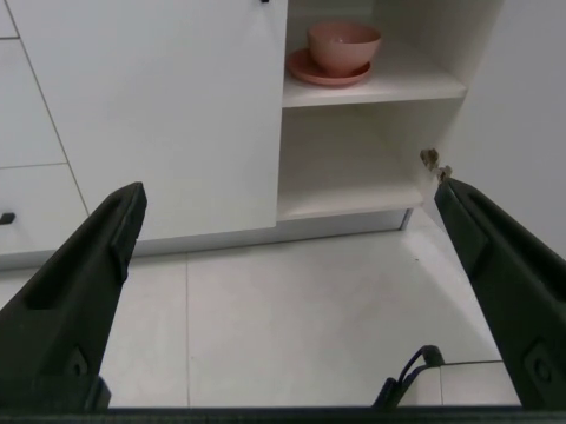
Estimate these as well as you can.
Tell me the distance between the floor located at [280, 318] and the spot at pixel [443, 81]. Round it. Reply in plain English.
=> The 3D distance between the floor located at [280, 318] and the spot at pixel [443, 81] comes to 58 centimeters.
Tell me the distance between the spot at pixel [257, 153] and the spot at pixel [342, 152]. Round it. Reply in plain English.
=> The 3D distance between the spot at pixel [257, 153] and the spot at pixel [342, 152] comes to 36 centimeters.
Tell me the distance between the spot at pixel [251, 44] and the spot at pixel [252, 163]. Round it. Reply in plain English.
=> The 3D distance between the spot at pixel [251, 44] and the spot at pixel [252, 163] comes to 22 centimeters.
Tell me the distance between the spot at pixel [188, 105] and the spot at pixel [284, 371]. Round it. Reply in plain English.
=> The 3D distance between the spot at pixel [188, 105] and the spot at pixel [284, 371] comes to 51 centimeters.
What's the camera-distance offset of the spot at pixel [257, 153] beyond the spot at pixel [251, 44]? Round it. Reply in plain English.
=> The additional distance from the camera to the spot at pixel [257, 153], beyond the spot at pixel [251, 44], is 13 centimeters.
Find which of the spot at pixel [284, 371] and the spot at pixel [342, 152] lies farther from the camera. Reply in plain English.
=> Of the pair the spot at pixel [284, 371] and the spot at pixel [342, 152], the one farther out is the spot at pixel [342, 152].
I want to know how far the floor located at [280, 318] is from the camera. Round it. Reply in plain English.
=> The distance between the lens and the floor located at [280, 318] is 81 centimeters.
